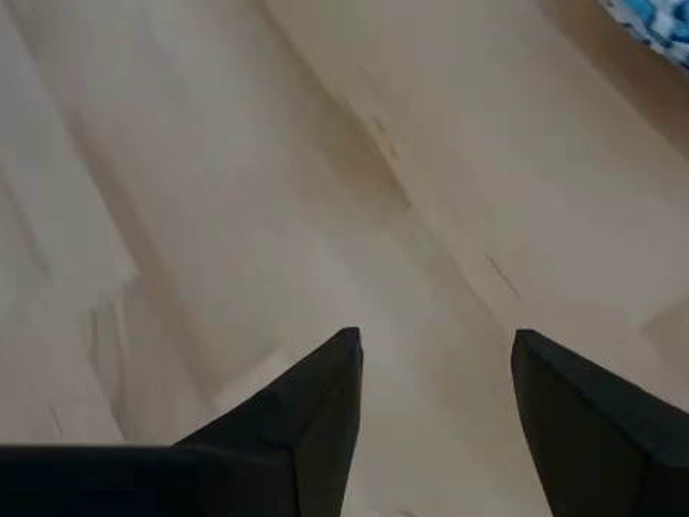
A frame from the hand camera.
(1) does the spot at (334, 117) exceed 50 cm in distance from the camera
Solution: No.
(2) I need the actual distance from the spot at (119, 91) to the spot at (258, 331), not the on-screen one. Use cm. Digits only.
Solution: 17.4
(3) I wonder if the spot at (187, 331) is further away from the camera than the spot at (543, 254).
Solution: Yes.
(4) Guess how far the spot at (123, 138) is from the lens. Use cm. Digits only.
Solution: 28.9
(5) how far away is the spot at (550, 220) from the spot at (334, 117)
Use cm. Digits only.
Solution: 12.3
(6) Judge whether the spot at (550, 220) lies more than 50 cm away from the camera.
Solution: No.
